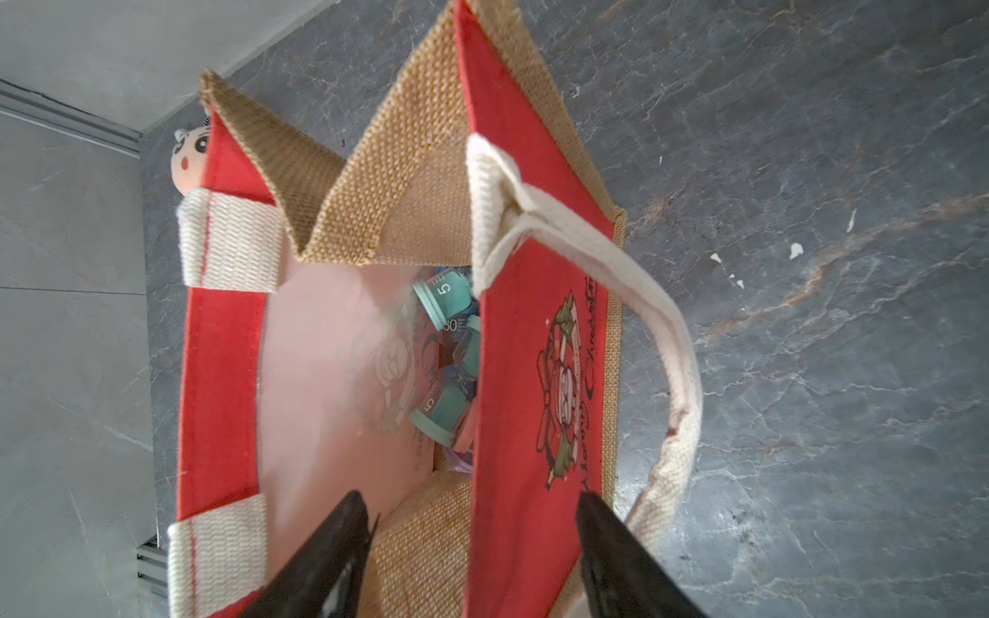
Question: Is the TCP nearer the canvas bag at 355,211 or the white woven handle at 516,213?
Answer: white woven handle

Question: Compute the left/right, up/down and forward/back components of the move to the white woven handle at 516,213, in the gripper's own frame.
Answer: right: 0.3 inches, up: 2.8 inches, forward: 0.7 inches

